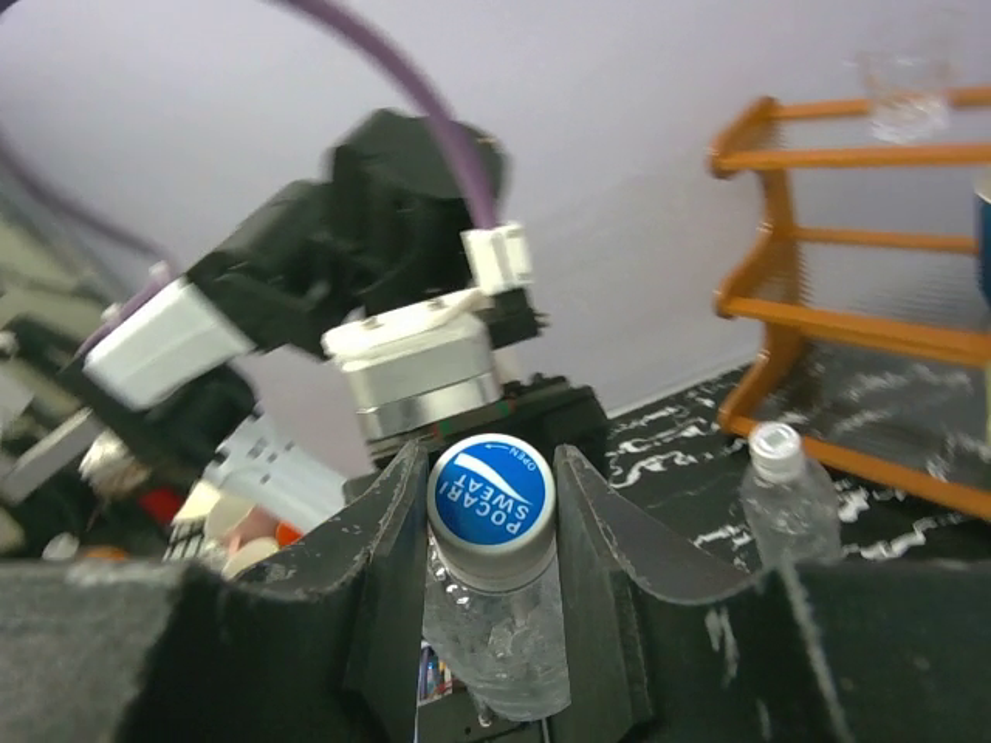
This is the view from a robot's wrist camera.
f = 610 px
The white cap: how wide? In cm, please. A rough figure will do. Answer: 3
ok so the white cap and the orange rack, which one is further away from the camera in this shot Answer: orange rack
